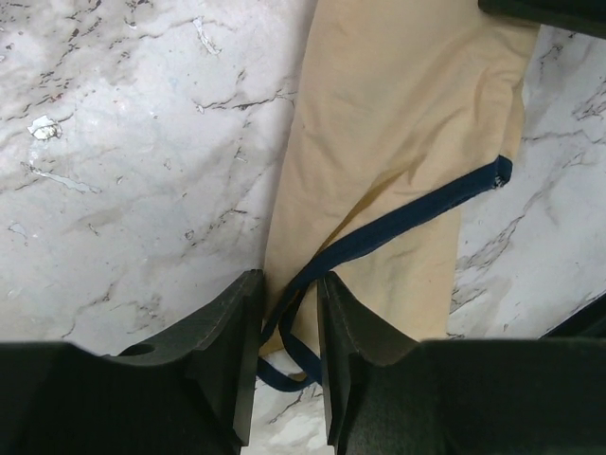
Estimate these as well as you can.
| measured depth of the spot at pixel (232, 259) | 14.8 centimeters |
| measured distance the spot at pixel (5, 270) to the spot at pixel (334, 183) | 11.9 centimeters |
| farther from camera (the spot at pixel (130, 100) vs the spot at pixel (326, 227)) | the spot at pixel (326, 227) |
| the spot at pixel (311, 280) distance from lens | 14.7 centimeters |
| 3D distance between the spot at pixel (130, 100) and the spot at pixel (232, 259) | 6.6 centimeters |
